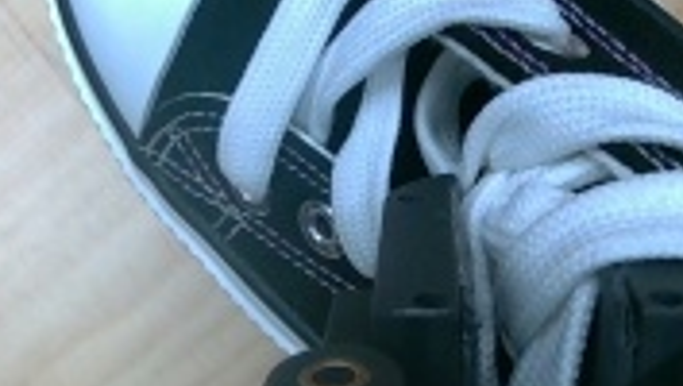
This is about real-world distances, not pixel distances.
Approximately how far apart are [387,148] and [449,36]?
20 mm

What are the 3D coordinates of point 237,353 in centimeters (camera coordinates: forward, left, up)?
(22.4, 2.7, -4.2)

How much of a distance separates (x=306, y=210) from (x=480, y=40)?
0.042 metres

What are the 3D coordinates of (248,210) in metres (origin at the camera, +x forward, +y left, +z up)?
(0.152, 0.016, -0.003)

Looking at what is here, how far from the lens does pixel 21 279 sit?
239mm

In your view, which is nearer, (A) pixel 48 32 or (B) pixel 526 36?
(B) pixel 526 36

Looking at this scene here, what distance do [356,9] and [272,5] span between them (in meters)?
0.016

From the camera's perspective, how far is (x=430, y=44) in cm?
13.6

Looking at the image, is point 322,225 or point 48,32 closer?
point 322,225

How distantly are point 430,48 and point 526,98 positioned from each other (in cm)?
2.5

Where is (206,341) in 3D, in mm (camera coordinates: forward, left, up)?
(226, 35, -40)

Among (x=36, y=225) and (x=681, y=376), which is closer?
(x=681, y=376)

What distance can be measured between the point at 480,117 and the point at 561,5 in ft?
0.068

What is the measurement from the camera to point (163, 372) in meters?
0.227

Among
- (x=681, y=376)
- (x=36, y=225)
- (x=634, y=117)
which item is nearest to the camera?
(x=681, y=376)

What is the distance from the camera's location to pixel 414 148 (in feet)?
0.462

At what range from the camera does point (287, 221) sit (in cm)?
14.9

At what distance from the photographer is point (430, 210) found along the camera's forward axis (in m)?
0.110

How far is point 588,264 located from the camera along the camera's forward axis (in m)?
0.094

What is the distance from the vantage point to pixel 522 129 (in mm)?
117

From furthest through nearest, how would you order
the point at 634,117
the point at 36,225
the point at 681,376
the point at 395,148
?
the point at 36,225 > the point at 395,148 > the point at 634,117 > the point at 681,376

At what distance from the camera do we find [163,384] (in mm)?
227

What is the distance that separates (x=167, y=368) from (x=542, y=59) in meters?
0.144
